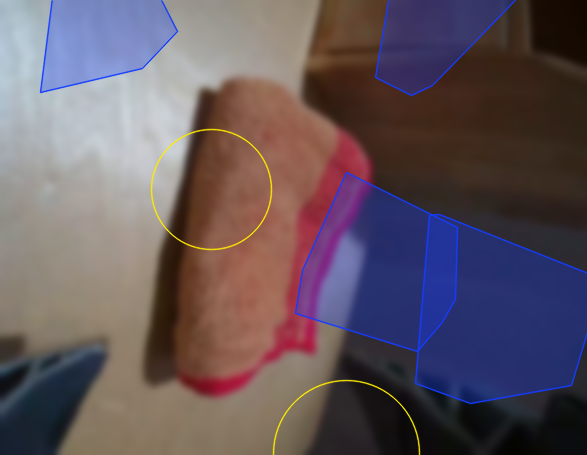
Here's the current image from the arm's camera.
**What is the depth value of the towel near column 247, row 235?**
Relative to the camera, the towel near column 247, row 235 sits at a depth of 21.3 centimetres.

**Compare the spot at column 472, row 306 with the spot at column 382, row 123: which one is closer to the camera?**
Between the spot at column 382, row 123 and the spot at column 472, row 306, the nearer to the camera turns out to be the spot at column 382, row 123.

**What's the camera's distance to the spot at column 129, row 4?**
Looking through the camera, the spot at column 129, row 4 is about 15.0 centimetres away.

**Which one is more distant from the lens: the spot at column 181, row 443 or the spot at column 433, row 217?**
Of the two, the spot at column 181, row 443 and the spot at column 433, row 217, the farther is the spot at column 433, row 217.

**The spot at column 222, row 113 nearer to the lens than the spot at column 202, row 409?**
Yes.

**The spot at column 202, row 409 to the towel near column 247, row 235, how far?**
The straight-line distance between the spot at column 202, row 409 and the towel near column 247, row 235 is 14.5 centimetres.

